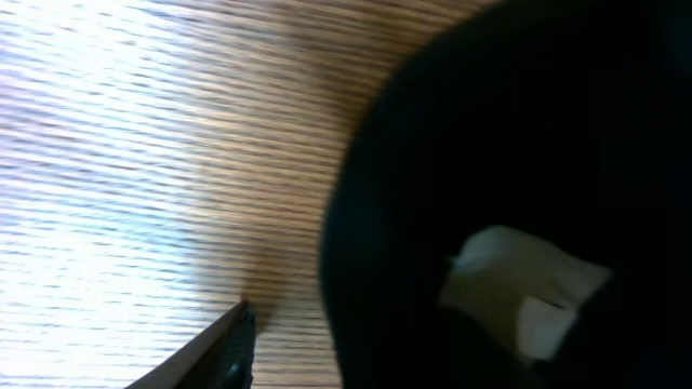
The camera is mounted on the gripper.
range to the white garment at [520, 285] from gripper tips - 2.0in.
